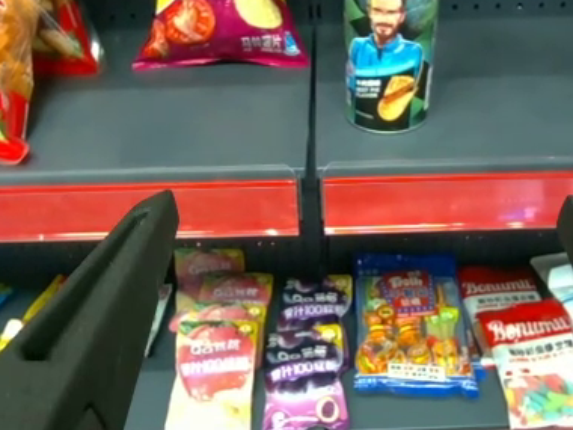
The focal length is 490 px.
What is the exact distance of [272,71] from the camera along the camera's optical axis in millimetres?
482

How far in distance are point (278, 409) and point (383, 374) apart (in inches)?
5.66

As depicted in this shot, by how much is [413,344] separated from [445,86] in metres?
0.372

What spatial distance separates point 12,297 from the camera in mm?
892

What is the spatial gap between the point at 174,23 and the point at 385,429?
1.706 ft

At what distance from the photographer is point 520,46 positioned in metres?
0.492

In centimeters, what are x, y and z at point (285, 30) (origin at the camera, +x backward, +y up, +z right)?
(-47.2, 17.2, 0.1)

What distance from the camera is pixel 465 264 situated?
79.3cm

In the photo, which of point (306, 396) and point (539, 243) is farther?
point (539, 243)

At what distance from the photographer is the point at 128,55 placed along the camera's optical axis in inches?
21.22

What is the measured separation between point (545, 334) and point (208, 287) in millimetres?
497

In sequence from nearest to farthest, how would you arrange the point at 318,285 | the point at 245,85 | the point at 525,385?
the point at 245,85 → the point at 525,385 → the point at 318,285

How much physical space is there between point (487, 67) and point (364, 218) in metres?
0.228

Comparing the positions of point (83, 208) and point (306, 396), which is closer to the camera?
point (83, 208)

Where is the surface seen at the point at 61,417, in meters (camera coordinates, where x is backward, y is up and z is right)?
(-0.075, -0.030, -0.033)

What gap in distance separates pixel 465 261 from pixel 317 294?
25.6 centimetres

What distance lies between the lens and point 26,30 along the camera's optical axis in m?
0.437

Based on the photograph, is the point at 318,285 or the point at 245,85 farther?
the point at 318,285

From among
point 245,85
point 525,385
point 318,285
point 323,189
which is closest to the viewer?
point 323,189

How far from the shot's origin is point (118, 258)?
10.6 cm

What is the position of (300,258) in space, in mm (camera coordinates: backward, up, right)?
(-813, -73, 27)

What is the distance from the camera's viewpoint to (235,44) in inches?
18.86

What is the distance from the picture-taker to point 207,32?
1.539ft
